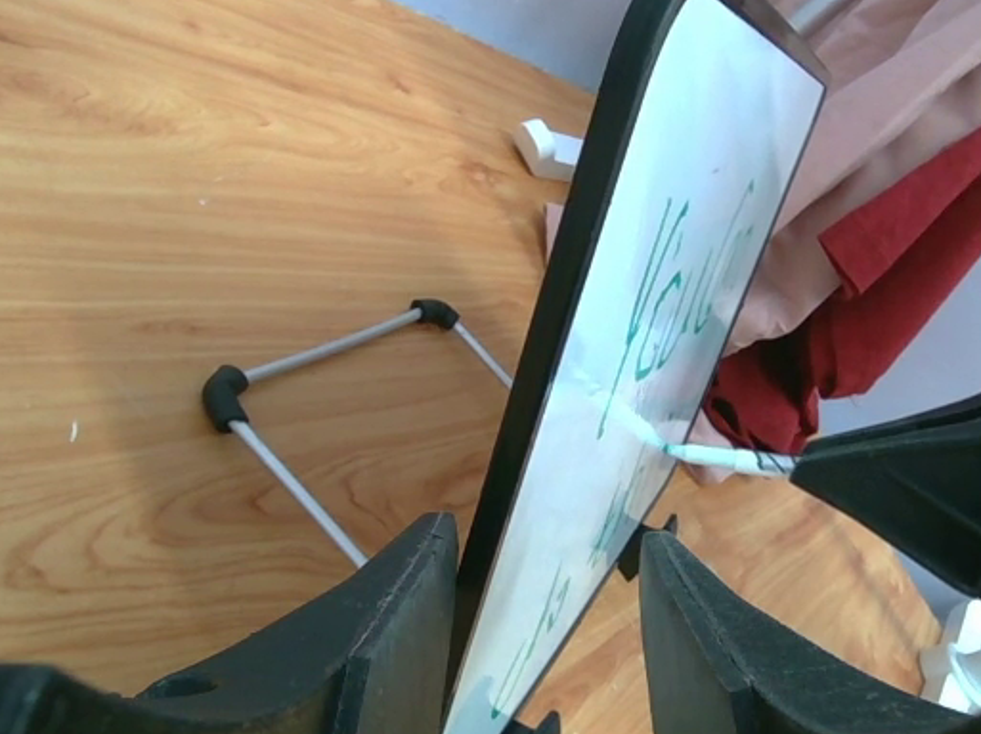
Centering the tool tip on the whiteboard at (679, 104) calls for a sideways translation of 2.0 centimetres right.
